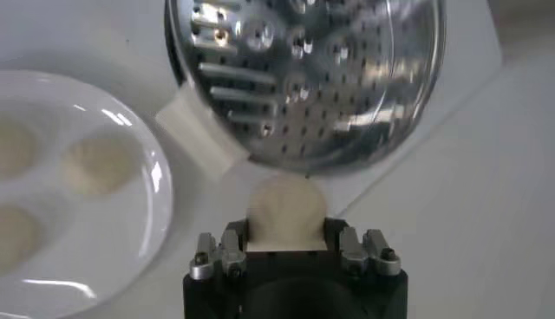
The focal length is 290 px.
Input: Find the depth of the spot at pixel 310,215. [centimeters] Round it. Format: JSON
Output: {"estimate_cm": 24}
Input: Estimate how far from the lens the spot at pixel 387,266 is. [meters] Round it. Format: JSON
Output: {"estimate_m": 0.15}
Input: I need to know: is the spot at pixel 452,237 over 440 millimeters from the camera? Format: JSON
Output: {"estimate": true}
